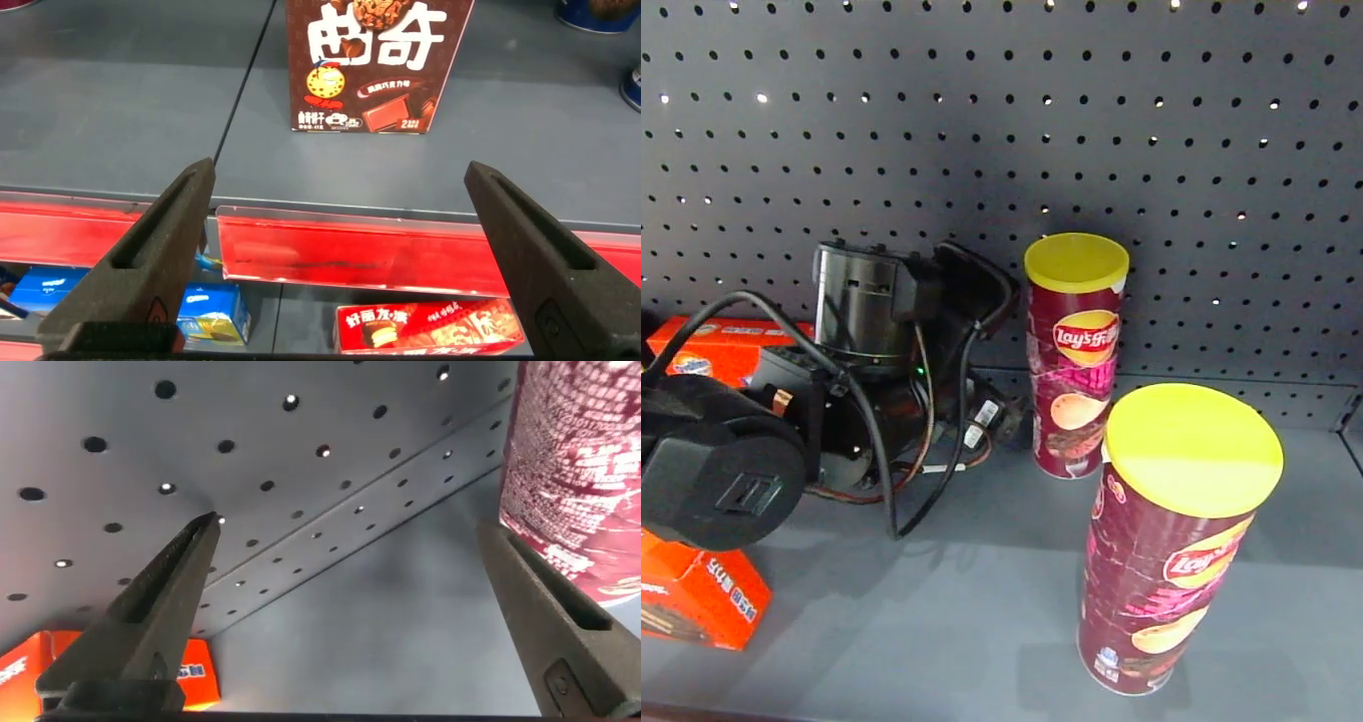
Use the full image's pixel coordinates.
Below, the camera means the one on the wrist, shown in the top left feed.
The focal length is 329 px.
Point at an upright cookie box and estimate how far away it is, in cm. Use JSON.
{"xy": [366, 65], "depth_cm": 17.7}
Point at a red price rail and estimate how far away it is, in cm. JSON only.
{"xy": [400, 250], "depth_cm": 17.6}
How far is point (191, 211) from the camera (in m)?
0.097
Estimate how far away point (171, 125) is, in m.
0.222
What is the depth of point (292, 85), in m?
0.187
